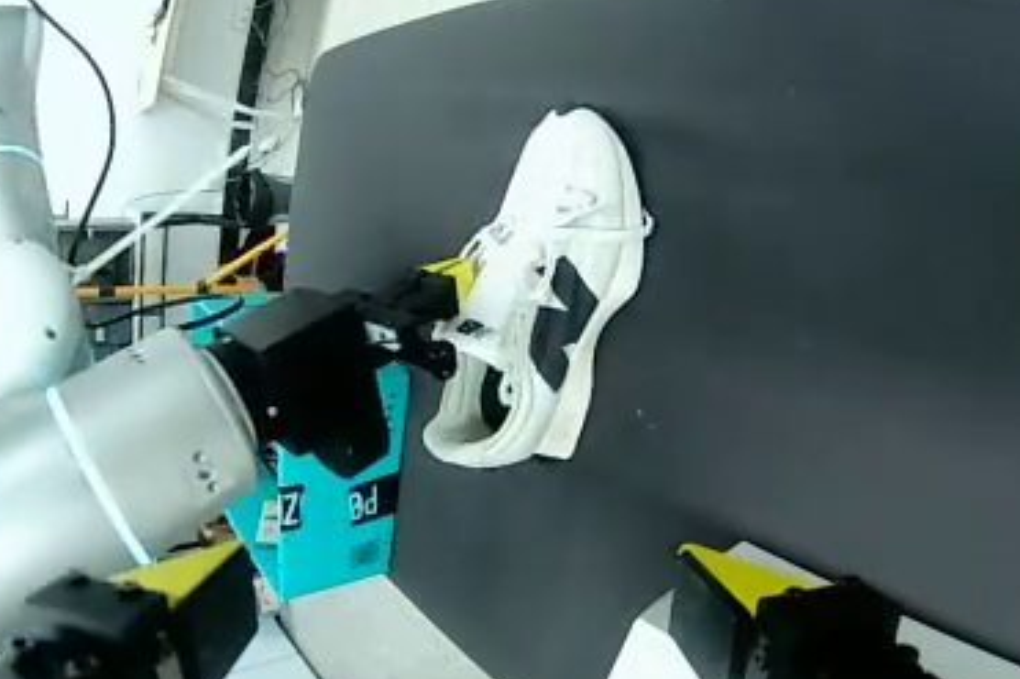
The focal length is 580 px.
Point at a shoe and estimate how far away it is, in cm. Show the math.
Pixel: (556, 262)
Edges: (474, 467), (606, 123)
Size in the image = sqrt((606 - 474)**2 + (467 - 123)**2) = 368 px
Actual size ~ 27.6 cm
Distance from the camera = focal length * actual size / size in the image = 580 * 27.6 / 368 = 43.5 cm
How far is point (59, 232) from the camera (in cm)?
229.4
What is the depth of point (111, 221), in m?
2.498
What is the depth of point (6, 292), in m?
0.217
